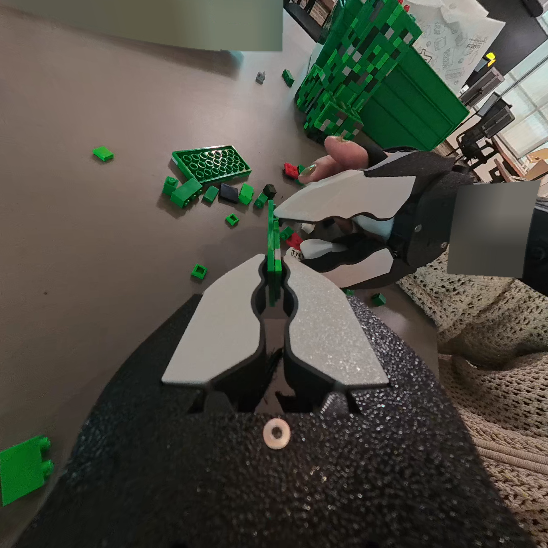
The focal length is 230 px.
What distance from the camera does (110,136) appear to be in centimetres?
16.3

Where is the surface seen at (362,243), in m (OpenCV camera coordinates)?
(0.066, -0.023, 0.171)

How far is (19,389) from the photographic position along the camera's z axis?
92 mm

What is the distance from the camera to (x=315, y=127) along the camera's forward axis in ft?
1.04

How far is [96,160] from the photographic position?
15.0 cm

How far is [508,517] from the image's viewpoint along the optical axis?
0.04 meters

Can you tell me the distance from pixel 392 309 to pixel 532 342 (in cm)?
19.6

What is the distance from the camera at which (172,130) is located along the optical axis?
197 millimetres

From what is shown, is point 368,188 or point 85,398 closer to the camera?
point 85,398

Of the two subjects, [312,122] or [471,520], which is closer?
[471,520]

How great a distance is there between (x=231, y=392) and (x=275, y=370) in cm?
8.9

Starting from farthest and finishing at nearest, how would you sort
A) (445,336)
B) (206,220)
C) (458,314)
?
(445,336), (458,314), (206,220)

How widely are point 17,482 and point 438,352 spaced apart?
47.3 centimetres

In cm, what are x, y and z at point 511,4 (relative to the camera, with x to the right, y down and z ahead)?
(359.0, -406.4, 347.0)

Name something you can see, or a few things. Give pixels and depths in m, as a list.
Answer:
- desk (89, 252): 0.126 m
- studded plate (211, 163): 0.197 m

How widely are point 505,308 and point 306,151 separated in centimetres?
31.9

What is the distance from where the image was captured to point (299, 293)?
0.10 meters

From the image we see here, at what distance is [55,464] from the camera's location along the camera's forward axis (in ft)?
0.29
